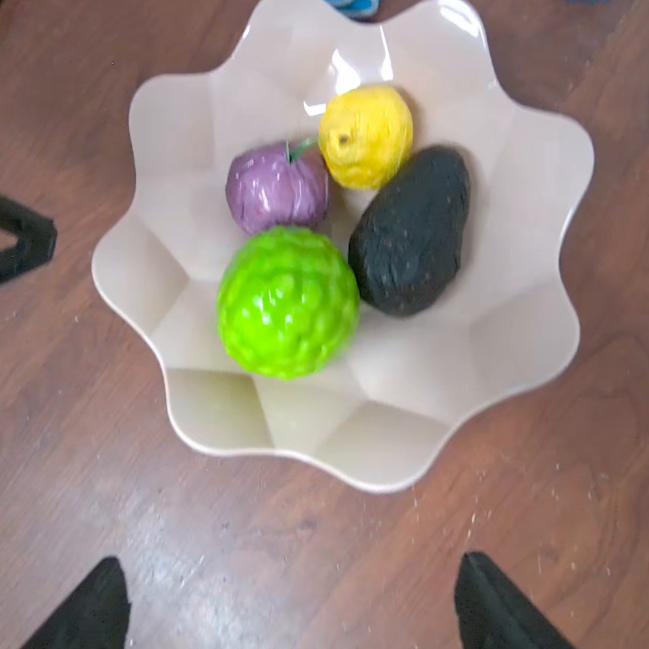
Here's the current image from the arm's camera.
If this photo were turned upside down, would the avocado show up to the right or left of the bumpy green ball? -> Left.
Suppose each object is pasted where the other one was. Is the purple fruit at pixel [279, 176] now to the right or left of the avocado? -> Right.
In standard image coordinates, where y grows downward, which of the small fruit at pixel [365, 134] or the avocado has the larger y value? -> The avocado.
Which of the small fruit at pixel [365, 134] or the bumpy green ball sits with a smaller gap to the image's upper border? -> The small fruit.
